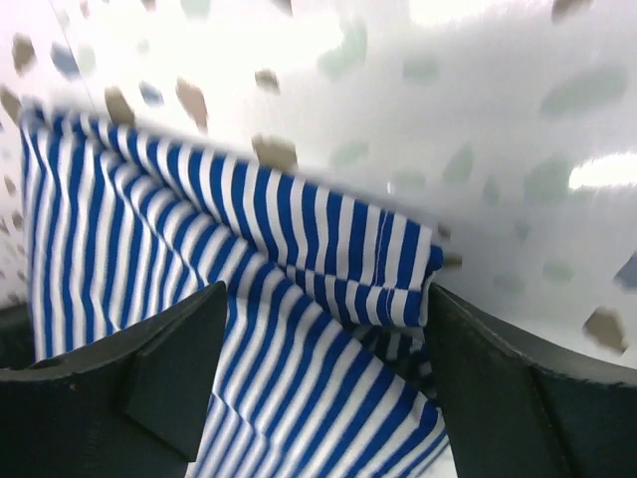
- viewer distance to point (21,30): 0.17 m
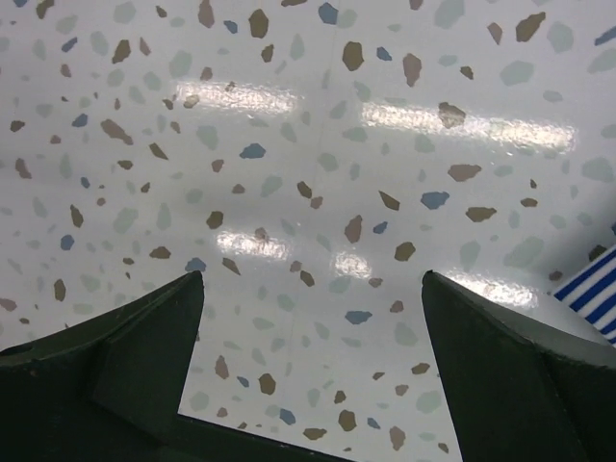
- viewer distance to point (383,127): 0.26 m
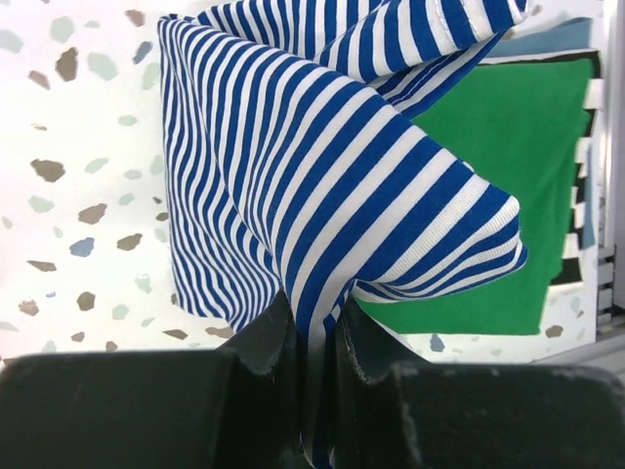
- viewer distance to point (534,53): 0.26 m
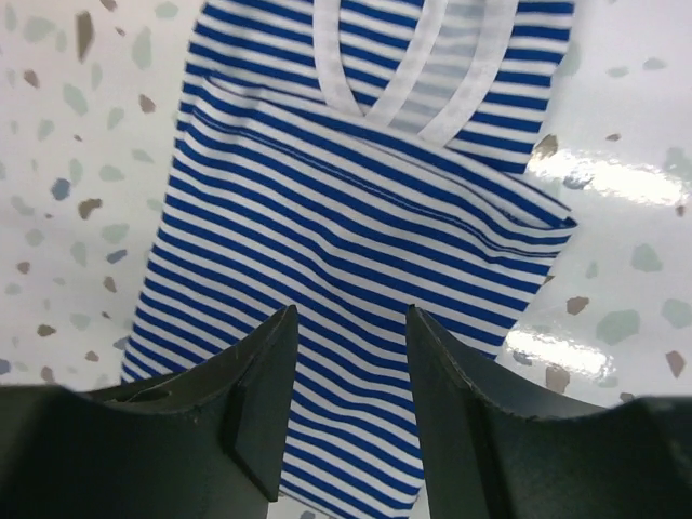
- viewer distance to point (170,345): 0.27 m
